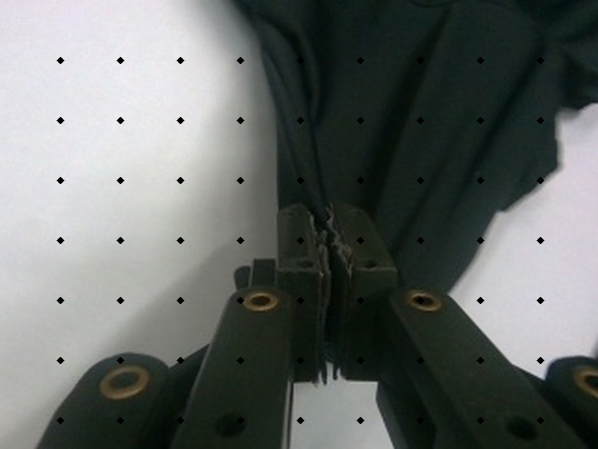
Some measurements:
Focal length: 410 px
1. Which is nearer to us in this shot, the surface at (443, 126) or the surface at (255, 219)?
the surface at (255, 219)
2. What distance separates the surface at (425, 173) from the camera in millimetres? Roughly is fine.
182 mm
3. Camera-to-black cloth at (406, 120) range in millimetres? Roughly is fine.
182 mm
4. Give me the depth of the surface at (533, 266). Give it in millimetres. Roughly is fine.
182 mm
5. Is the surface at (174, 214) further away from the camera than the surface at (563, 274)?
nope
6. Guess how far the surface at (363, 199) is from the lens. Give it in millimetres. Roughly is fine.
170 mm
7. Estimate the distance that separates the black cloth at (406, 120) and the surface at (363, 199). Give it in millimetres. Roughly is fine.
43 mm
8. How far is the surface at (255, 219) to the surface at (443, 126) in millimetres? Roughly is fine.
99 mm
